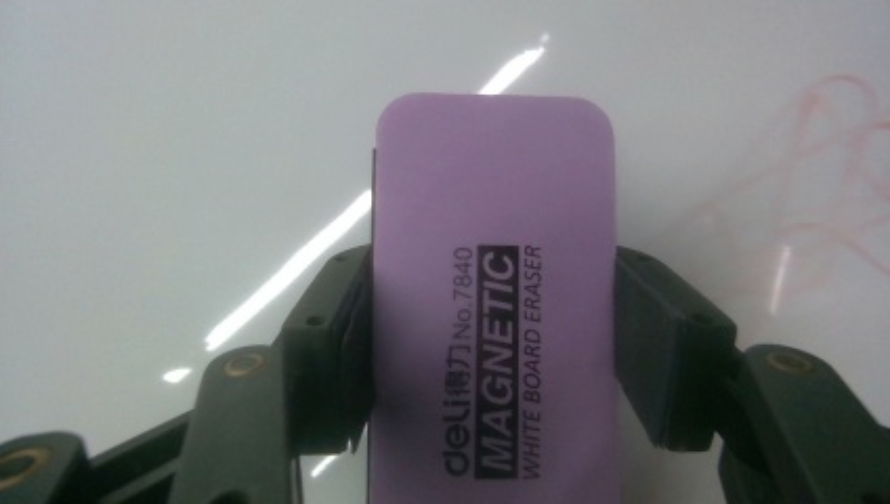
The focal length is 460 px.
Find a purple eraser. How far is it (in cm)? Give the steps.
Position in the image: (496, 427)
Opposite edges: (374, 299), (611, 299)
Span in pixels = 611 - 374 = 237 px
Actual span ≈ 4.4 cm
Depth = focal length · actual span / span in pixels = 460 · 4.4 / 237 = 8.5 cm
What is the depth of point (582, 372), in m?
0.084
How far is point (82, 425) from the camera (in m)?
0.121
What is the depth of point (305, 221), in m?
0.124
